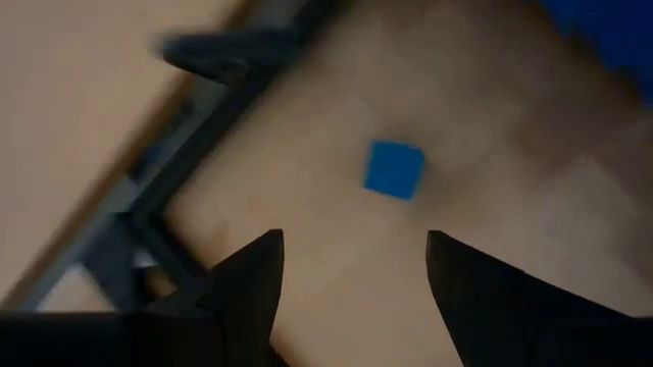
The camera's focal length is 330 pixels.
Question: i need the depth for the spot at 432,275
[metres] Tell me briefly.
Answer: Somewhere near 0.102 m.

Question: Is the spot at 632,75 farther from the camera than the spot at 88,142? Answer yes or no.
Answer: no

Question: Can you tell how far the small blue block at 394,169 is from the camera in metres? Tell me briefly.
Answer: Roughly 0.200 m from the viewpoint.

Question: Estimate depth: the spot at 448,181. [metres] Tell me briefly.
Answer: 0.207 m, roughly.

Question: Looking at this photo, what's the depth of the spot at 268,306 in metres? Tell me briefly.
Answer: Approximately 0.086 m.

